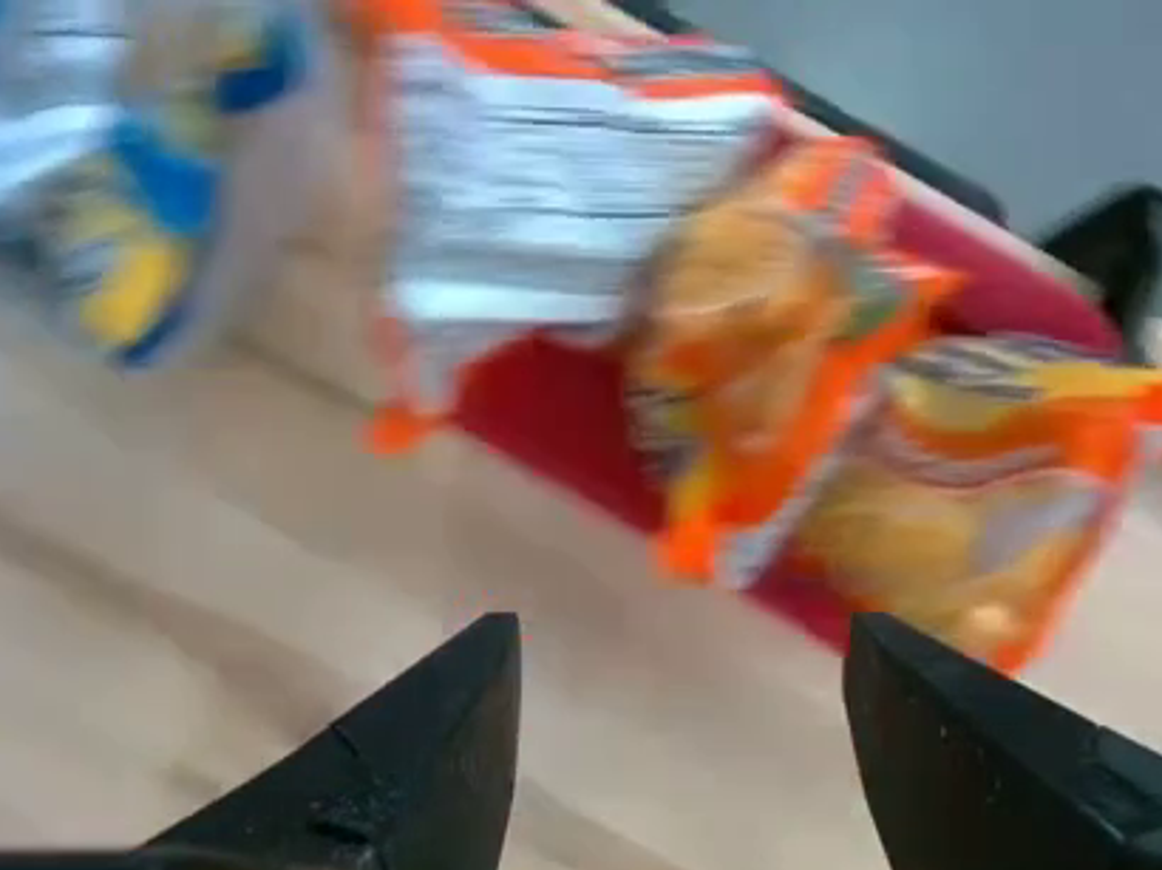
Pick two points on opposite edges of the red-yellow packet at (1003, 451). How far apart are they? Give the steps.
True size ≈ 6.4 cm
Opposite edges: (908, 357), (1100, 546)
Size in pixels = √((1100 - 908)² + (546 - 357)²) = 269 px
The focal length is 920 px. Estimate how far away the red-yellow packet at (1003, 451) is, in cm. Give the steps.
Distance = focal length · true size / size in pixels = 920 · 6.4 / 269 = 21.9 cm
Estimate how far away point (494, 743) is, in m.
0.088
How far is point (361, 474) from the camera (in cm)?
32.7
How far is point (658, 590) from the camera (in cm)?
33.0
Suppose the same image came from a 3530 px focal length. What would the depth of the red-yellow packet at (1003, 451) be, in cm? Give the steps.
Distance = focal length · true size / size in pixels = 3530 · 6.4 / 269 = 84.0 cm
